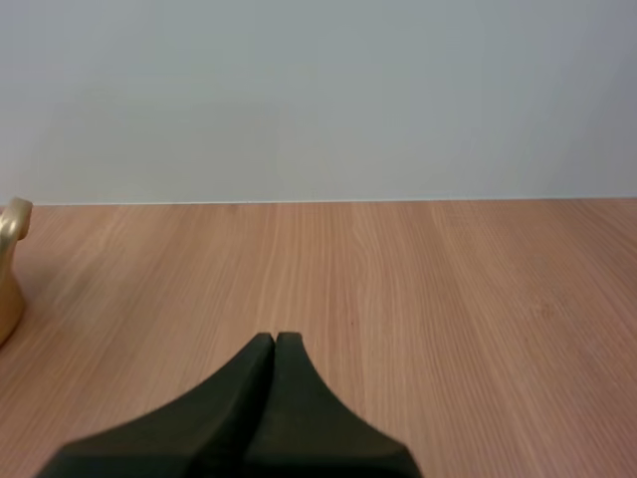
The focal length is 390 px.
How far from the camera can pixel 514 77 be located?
1.143ft

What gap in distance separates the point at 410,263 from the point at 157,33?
29.8 centimetres

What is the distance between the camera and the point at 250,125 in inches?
14.97

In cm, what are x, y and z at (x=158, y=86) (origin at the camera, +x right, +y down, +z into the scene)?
(-15.2, -14.7, 35.9)

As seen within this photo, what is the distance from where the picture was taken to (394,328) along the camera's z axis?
0.281 meters

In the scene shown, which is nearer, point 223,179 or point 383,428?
point 383,428

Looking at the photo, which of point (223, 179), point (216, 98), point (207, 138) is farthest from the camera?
point (223, 179)

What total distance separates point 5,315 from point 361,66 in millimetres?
348

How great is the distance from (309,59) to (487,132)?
18.7 cm

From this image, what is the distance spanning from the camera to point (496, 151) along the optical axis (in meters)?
0.390

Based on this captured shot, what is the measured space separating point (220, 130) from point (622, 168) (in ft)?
1.366

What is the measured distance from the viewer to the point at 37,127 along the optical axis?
1.263 ft

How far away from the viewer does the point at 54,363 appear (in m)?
0.264

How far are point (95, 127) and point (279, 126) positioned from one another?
186 millimetres

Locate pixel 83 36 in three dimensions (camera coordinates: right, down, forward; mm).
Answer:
(-208, -181, 334)

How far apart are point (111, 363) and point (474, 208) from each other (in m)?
0.359

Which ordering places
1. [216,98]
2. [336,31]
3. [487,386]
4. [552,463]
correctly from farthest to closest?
[216,98]
[336,31]
[487,386]
[552,463]

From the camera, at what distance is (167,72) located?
13.83 inches

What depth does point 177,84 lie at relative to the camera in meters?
0.357

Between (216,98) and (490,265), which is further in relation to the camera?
(216,98)

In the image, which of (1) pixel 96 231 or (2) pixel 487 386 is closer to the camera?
(2) pixel 487 386

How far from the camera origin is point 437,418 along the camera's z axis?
22.4 cm

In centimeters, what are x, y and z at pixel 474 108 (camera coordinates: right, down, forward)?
(14.6, -12.9, 36.5)
